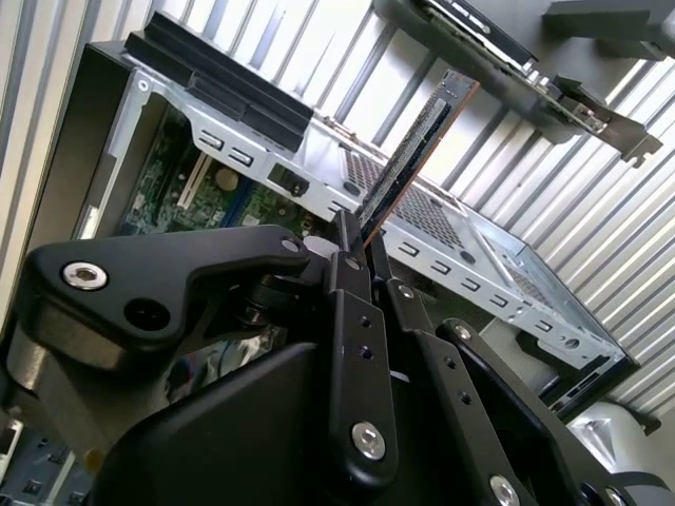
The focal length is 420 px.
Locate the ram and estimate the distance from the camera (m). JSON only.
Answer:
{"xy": [417, 147], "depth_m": 0.131}

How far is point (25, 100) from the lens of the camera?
0.336 m

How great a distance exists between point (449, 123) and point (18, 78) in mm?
366

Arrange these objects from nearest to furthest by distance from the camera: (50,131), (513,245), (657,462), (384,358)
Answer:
(384,358) < (50,131) < (513,245) < (657,462)

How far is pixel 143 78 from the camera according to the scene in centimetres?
18.3

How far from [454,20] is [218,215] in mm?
246

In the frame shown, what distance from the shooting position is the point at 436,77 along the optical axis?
1.114ft

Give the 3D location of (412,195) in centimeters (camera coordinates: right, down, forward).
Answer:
(5.4, -4.0, 29.3)

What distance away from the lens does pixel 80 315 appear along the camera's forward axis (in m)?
0.061

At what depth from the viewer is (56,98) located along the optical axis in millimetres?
336

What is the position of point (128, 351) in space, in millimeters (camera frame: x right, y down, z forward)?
(-31, 15, 61)

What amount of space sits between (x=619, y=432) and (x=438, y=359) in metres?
0.563

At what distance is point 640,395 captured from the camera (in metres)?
0.523

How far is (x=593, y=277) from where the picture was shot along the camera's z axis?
43.9cm

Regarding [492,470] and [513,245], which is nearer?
[492,470]

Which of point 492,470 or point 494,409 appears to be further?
point 494,409

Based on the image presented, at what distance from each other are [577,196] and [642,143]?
0.508 ft

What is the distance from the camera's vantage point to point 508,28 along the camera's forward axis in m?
0.316
